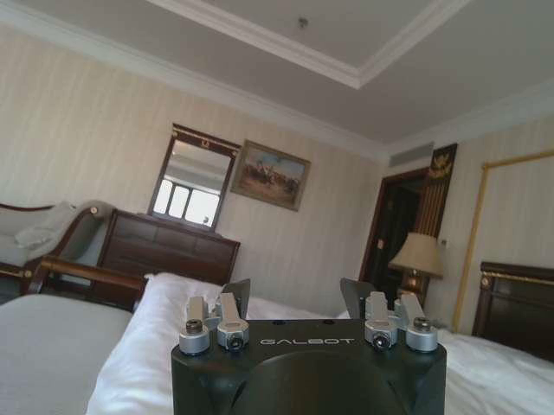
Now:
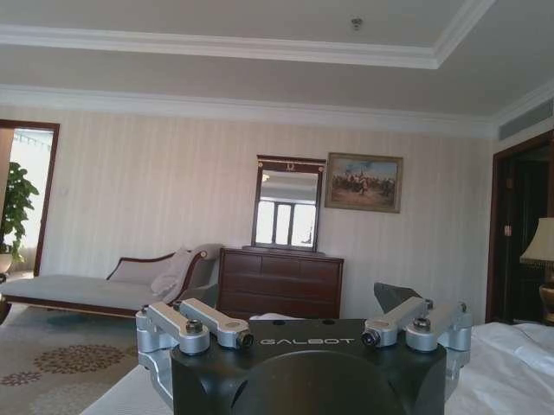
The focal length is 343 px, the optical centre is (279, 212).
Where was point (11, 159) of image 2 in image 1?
out of view
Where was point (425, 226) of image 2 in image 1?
[317, 228]
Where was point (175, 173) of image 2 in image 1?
[73, 118]
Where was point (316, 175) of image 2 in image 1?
[228, 158]
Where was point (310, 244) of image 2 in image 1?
[208, 223]
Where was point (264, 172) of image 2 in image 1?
[176, 142]
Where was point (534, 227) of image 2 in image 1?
[402, 241]
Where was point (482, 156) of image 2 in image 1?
[373, 176]
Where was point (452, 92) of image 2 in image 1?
[363, 114]
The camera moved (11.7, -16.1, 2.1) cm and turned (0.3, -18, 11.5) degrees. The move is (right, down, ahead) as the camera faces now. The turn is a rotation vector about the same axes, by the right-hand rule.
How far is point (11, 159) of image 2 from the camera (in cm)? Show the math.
Match in image 1: out of view, so can't triangulate
Depth by eye: about 412.0 cm
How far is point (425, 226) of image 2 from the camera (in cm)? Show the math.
Match in image 1: (317, 228)
Lens distortion: small
With the camera's turn undone = (317, 228) rotated by (-0.3, 18, -11.5) degrees = (436, 211)
Parallax in y = 211 - 226 = -15 px
Pixels from centre = 211 - 212 = -1 px
Depth = (focal length * move down - pixels from centre * move ahead) / parallax = (343 * (-16.1) - (-1) * 2.1) / (-15) = (-5522.3 - (-2.1)) / (-15) = -5520.2 / (-15) = 368.0 cm
